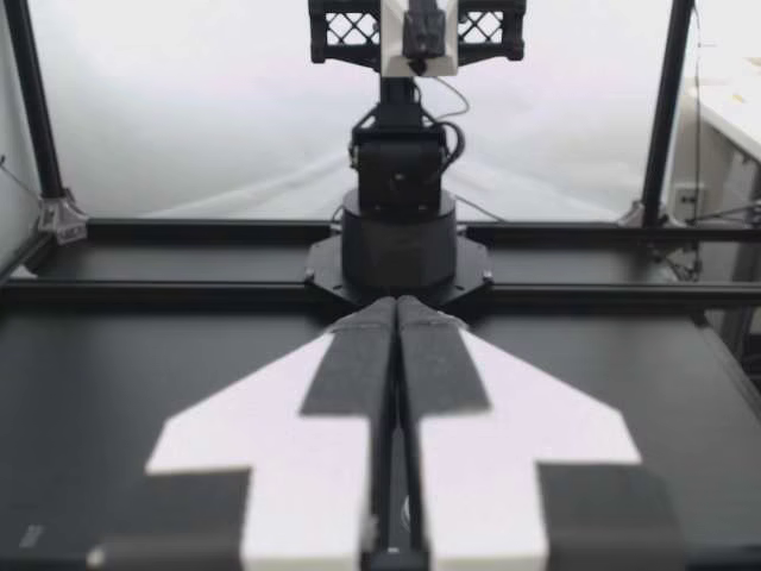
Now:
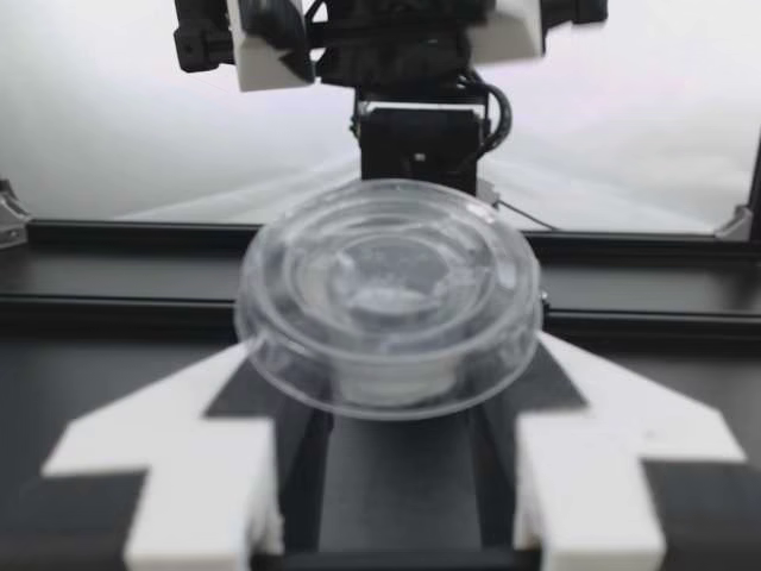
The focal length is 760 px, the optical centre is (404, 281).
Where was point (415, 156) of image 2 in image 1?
[396, 176]
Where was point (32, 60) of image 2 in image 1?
[84, 91]
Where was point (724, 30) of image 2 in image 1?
[624, 66]
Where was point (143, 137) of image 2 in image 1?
[169, 149]
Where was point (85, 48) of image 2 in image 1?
[125, 81]
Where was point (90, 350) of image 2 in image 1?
[164, 321]
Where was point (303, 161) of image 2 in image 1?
[296, 163]
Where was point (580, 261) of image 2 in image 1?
[517, 244]
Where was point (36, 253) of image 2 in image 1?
[93, 246]
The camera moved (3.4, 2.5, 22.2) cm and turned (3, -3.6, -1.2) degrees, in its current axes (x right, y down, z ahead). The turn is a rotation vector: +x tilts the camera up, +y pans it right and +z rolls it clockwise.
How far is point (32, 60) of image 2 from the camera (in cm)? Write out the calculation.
Match in image 1: (84, 91)
Lens distortion: small
Corrected for the turn = (84, 91) rotated by (-3, 3.6, 1.2) degrees = (146, 131)
Parallax in x = 146 - 32 = 114 px
Pixels from centre = 146 - 404 = -258 px
Depth = (focal length * move right - pixels from centre * move ahead) / parallax = (760 * 3.4 - (-258) * 22.2) / 114 = (2584 - (-5727.6)) / 114 = 8311.6 / 114 = 72.9 cm
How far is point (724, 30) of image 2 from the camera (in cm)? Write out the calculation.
Match in image 1: (624, 66)
Lens distortion: small
Corrected for the turn = (624, 66) rotated by (-3, 3.6, 1.2) degrees = (678, 110)
Parallax in y = 110 - 30 = 80 px
Pixels from centre = 110 - 281 = -171 px
Depth = (focal length * move down - pixels from centre * move ahead) / parallax = (760 * 2.5 - (-171) * 22.2) / 80 = (1900 - (-3796.2)) / 80 = 5696.2 / 80 = 71.2 cm
